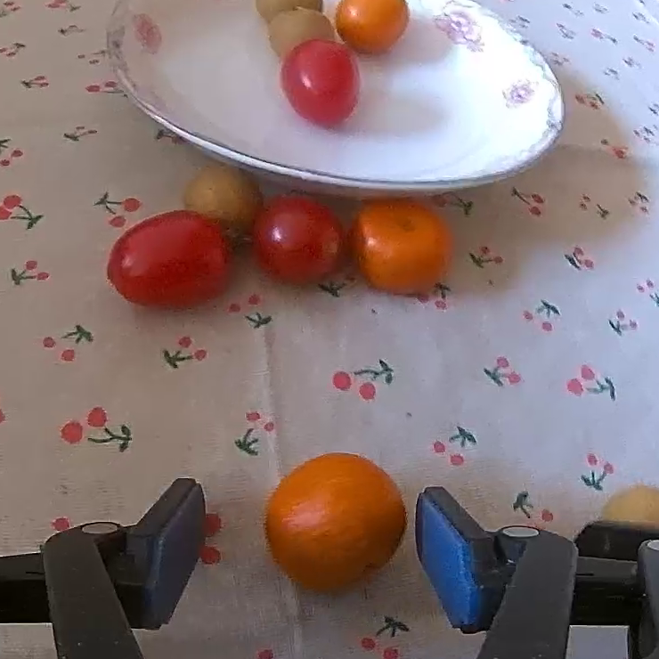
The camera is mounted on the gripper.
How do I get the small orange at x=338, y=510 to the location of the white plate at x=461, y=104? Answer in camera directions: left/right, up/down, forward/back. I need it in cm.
right by 6.0; up by 14.1; forward by 13.7
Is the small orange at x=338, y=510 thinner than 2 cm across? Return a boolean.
False
